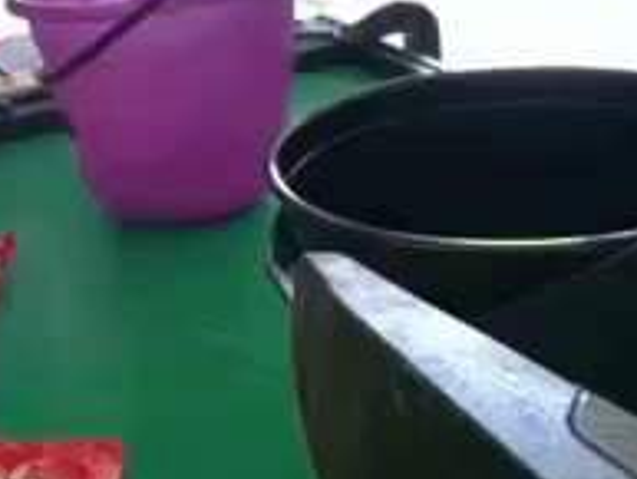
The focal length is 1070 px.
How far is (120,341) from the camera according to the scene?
1.502 ft

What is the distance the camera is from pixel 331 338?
0.100 m

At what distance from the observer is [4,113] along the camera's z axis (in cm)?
73.8

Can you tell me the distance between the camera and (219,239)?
54.6 cm

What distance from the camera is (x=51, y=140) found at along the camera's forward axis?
2.352ft

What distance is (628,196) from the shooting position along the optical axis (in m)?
0.397

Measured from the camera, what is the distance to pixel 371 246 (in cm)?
29.4

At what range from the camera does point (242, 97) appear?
1.816 ft

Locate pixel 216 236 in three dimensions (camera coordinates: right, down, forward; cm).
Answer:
(-5.3, -0.2, 55.1)

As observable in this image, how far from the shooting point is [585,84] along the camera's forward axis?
1.299ft

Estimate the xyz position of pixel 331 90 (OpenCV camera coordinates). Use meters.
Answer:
(0.007, -0.107, 0.789)

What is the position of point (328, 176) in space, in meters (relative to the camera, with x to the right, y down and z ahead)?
(0.002, -0.023, 0.393)
